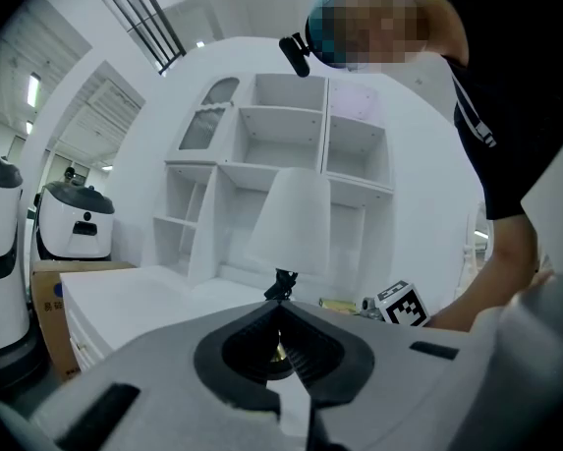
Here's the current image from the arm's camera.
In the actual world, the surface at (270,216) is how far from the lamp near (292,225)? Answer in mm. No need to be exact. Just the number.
38
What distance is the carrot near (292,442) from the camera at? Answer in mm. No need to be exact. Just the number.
not in the image
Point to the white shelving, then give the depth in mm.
(277,126), 661 millimeters
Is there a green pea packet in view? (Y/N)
N
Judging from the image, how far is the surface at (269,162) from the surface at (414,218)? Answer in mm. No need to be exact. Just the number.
714
